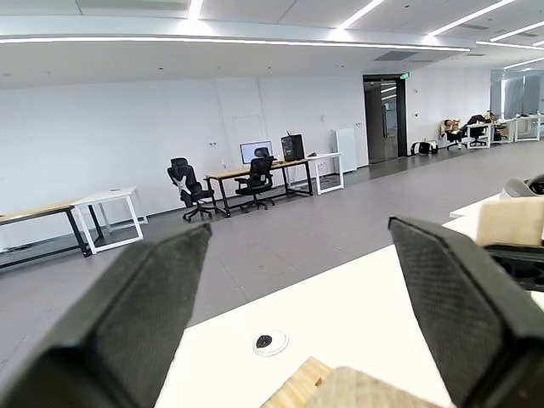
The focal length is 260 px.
**Need depth of point 391,277 from the camera. Use cm. Roughly is fine.**
Approx. 53 cm.

**Tell me the distance from the viewpoint to point 206,235. Use cm. Roughly is fine.**
Approx. 9 cm.

**I'd like the distance from the camera to point 322,346. Use cm. Roughly is fine.**
Approx. 39 cm.

**How far from the camera would you say point 497,213 is (cm)? Roughly is fine.**
Approx. 19 cm.

